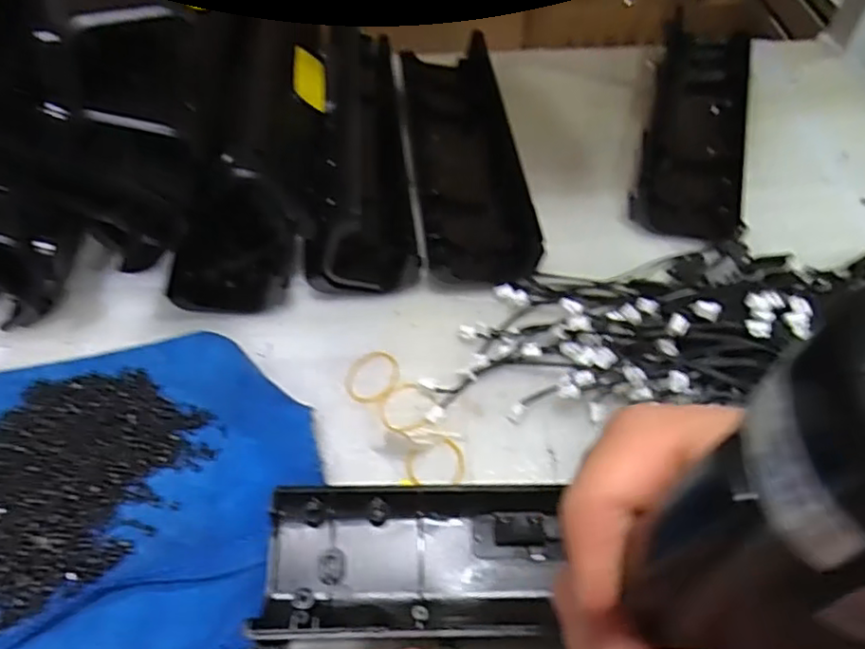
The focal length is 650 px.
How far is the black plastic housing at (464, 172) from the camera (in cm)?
45.8
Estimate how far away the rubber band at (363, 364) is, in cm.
36.0
